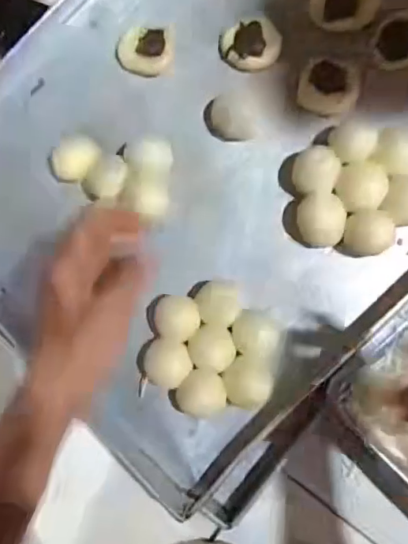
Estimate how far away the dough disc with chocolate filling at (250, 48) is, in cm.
48.4
